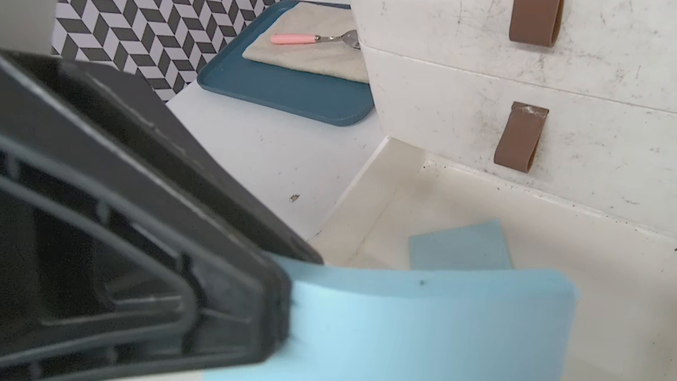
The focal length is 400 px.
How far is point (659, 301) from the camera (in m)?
0.274
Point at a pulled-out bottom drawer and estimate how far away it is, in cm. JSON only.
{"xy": [612, 288], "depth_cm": 28.5}
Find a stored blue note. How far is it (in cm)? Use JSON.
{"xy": [459, 244], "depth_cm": 33.4}
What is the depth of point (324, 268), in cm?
7.3
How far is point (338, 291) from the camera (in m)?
0.067
